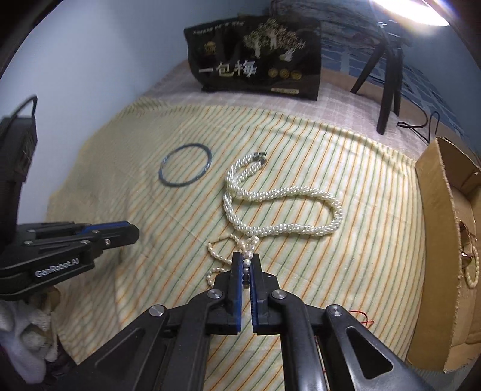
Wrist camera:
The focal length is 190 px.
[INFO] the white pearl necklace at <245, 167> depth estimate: 20 cm.
